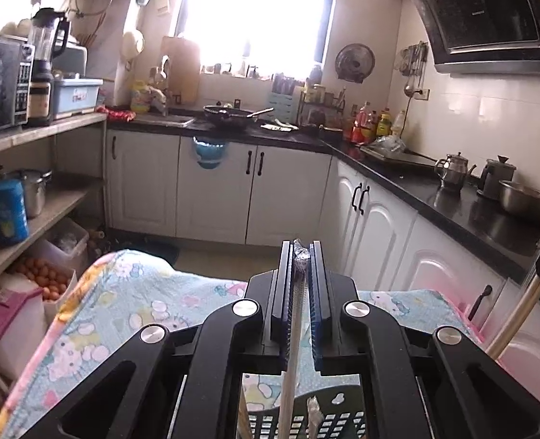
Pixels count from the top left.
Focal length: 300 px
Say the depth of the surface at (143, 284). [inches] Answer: 20.8 in
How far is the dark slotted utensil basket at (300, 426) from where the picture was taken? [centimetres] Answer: 23.4 cm
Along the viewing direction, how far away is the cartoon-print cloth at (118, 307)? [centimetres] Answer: 45.8 cm
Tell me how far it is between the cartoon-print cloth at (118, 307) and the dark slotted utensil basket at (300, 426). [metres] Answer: 0.370 m
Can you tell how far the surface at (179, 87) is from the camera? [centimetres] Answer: 178.8 cm
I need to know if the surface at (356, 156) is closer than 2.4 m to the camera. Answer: yep
